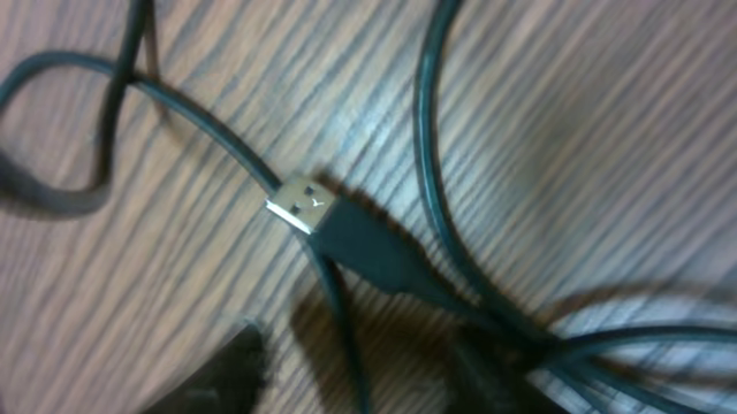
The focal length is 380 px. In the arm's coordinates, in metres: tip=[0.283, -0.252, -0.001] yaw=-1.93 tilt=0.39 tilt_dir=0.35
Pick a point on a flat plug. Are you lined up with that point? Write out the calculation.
Flat plug: at (302, 205)
Where the gripper would land: (374, 324)
Offset right in the picture ≈ -0.020 m
Offset up in the picture ≈ 0.033 m
Picture right, in the arm's axes = (cos(yaw), sin(yaw)) = (cos(-1.93), sin(-1.93)) = (-0.352, -0.936)
Picture up, in the arm's axes = (-sin(yaw), cos(yaw)) = (0.936, -0.352)
Move = offset right × picture right + offset up × picture up = -0.020 × (-0.352, -0.936) + 0.033 × (0.936, -0.352) = (0.038, 0.007) m
New position = tip + move = (0.283, -0.252) + (0.038, 0.007) = (0.321, -0.245) m
Length of the move = √(0.038² + 0.007²) = 0.039 m
Lined up (within 0.02 m)? 0.039 ≥ 0.02, so no
